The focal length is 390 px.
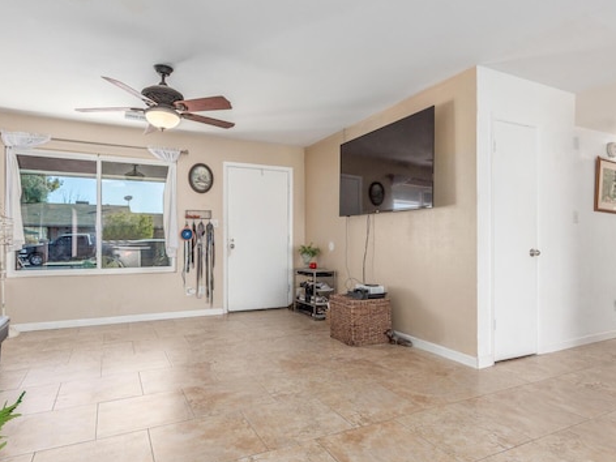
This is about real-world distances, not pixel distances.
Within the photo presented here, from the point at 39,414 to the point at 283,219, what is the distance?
413 centimetres

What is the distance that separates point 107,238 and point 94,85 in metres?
2.00

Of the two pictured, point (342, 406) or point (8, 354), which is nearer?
point (342, 406)

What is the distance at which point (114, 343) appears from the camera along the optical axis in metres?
3.95

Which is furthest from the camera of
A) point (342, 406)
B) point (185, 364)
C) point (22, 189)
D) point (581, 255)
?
point (22, 189)

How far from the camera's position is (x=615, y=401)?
2517mm

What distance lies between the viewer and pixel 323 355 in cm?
354

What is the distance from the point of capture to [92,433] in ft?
6.97

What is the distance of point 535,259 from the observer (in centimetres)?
360

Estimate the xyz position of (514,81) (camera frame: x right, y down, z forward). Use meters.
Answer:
(1.82, -1.31, 3.51)

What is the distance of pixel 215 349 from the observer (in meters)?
3.77

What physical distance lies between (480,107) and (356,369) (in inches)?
93.9

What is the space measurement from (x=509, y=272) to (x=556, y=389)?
104cm

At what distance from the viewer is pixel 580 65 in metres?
3.24

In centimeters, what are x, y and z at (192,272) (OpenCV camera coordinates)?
(-158, 57, 540)

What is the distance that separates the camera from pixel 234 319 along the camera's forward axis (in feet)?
17.1

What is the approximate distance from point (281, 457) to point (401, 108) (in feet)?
11.3

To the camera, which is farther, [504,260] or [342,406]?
[504,260]

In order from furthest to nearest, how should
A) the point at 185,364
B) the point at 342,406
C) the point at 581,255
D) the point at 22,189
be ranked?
the point at 22,189, the point at 581,255, the point at 185,364, the point at 342,406

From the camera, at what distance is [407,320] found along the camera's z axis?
3.99 m

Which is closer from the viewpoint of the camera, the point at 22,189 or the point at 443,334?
the point at 443,334

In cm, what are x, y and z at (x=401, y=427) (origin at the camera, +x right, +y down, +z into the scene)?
(52, 110, 216)

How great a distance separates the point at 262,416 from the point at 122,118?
12.7 feet
